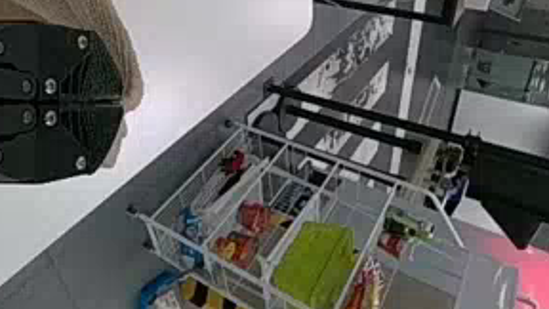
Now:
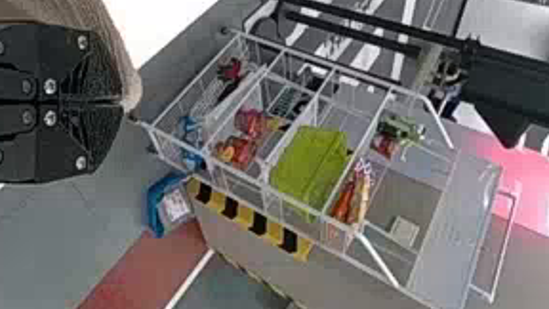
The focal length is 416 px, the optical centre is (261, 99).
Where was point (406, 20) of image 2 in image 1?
[403, 116]
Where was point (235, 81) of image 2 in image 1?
[237, 174]
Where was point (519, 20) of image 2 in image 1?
[511, 118]
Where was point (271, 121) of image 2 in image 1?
[274, 216]
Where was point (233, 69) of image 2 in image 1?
[236, 162]
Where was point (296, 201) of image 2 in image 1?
[302, 304]
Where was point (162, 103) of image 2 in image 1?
[164, 194]
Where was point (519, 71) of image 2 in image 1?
[523, 167]
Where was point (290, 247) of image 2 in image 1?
out of view
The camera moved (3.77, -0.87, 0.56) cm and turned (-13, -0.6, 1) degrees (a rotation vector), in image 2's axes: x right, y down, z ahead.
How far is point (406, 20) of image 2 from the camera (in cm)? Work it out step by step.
Same point in image 1: (403, 116)
Lens distortion: small
Corrected for the turn = (403, 116) rotated by (13, 0.6, -1) degrees = (410, 18)
Disparity in x = 410 − 406 = 4 px, too small to triangulate
Depth ≈ 585.3 cm
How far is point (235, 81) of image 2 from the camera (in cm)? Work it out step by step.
Same point in image 1: (237, 174)
Lens distortion: small
Corrected for the turn = (237, 174) rotated by (13, 0.6, -1) degrees = (242, 79)
Disparity in x = 242 − 235 = 7 px, too small to triangulate
Depth ≈ 218.0 cm
